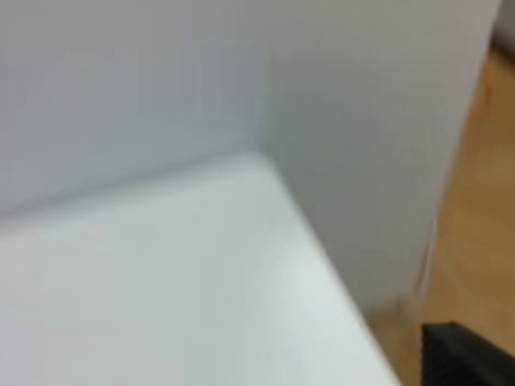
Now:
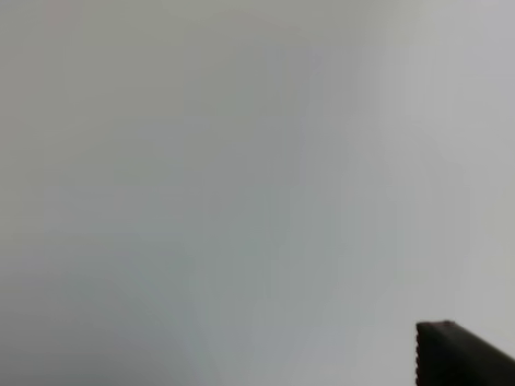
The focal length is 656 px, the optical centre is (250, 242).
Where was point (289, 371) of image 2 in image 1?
out of view
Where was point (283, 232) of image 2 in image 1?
out of view
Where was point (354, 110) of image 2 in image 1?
out of view
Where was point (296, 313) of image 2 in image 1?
out of view
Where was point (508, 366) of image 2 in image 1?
on the gripper
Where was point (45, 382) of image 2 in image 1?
out of view
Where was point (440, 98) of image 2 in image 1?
out of view
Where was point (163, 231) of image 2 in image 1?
out of view
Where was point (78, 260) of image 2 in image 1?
out of view
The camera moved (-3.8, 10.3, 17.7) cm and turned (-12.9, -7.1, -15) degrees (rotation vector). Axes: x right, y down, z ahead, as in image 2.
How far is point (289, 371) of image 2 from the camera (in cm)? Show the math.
Match in image 1: out of view, so can't triangulate
Depth by eye: about 33.2 cm
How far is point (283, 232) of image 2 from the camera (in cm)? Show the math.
Match in image 1: out of view, so can't triangulate
Depth by eye: about 36.7 cm
